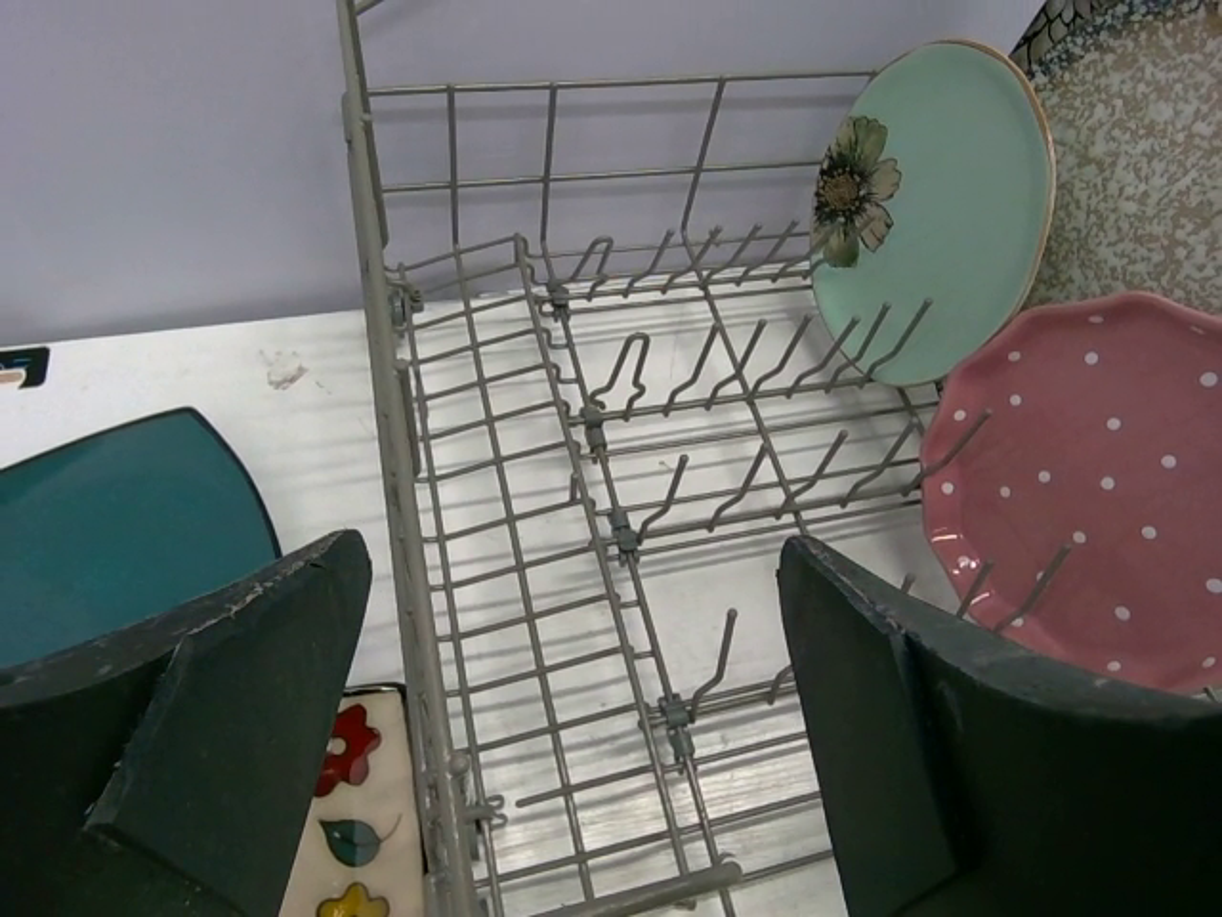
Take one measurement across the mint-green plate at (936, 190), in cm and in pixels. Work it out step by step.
Real size: about 19.3 cm
Edges: (886, 383), (975, 45)
Size in pixels = sqrt((975 - 886)^2 + (383 - 45)^2) = 350 px
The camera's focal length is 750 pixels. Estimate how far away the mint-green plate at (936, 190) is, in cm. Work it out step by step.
Depth = focal length * real size / size in pixels = 750 * 19.3 / 350 = 41.4 cm
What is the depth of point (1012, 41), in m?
0.50
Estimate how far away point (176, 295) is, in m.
0.51
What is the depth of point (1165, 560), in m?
0.35
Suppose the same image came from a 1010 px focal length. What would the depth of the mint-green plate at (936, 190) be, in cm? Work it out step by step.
Depth = focal length * real size / size in pixels = 1010 * 19.3 / 350 = 55.7 cm
